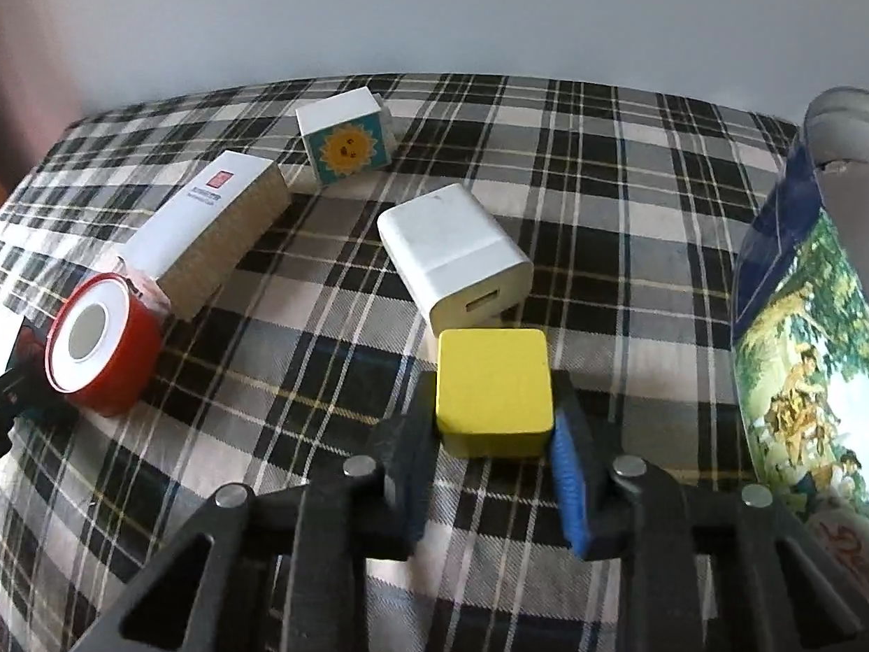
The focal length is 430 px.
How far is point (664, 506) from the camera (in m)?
0.065
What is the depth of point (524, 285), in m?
0.140
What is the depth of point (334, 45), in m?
0.256
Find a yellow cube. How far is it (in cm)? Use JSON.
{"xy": [493, 408], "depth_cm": 10.0}
